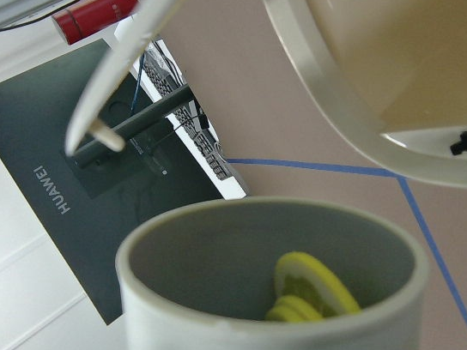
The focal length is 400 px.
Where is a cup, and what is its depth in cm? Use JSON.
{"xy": [213, 291], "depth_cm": 14.1}
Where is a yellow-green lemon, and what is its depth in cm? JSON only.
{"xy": [312, 291], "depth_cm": 11.0}
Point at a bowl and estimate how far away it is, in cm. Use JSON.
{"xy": [368, 75], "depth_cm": 18.7}
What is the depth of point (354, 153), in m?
0.421
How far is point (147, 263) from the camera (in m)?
0.122
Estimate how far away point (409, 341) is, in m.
0.110
